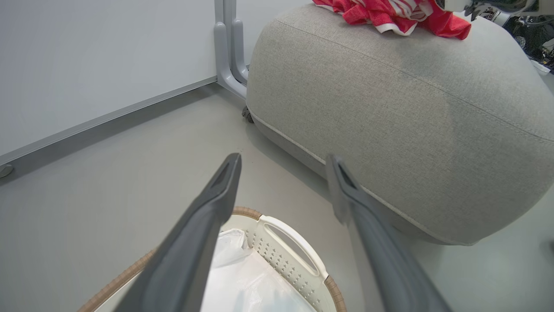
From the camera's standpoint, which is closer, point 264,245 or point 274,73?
point 264,245

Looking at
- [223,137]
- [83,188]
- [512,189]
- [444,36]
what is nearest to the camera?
[512,189]

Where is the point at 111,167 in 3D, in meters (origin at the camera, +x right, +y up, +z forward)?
(-0.388, -0.045, 0.479)

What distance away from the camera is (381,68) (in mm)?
313

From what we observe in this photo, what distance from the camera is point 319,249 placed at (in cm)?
42.8

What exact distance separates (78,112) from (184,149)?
0.766 feet

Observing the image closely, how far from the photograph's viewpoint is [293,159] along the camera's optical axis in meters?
0.588

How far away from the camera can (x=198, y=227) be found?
66mm

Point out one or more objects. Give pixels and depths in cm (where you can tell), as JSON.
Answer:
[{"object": "seat", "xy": [410, 108], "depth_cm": 29.9}, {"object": "basket", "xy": [285, 243]}, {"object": "grey metal post", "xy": [221, 53], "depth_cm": 63.8}, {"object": "white wall panel", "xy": [86, 56], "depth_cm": 40.1}]

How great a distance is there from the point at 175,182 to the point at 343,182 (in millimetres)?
478

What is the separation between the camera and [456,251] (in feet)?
1.531

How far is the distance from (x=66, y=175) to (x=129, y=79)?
0.257 m

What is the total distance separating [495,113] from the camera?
0.263m

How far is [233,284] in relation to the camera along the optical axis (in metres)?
0.323

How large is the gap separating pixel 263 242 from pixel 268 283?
0.225 ft

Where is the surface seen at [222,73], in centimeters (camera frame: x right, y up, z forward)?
(-17.5, 24.3, 67.2)

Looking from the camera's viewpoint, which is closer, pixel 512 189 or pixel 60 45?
pixel 512 189

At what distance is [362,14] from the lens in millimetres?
339
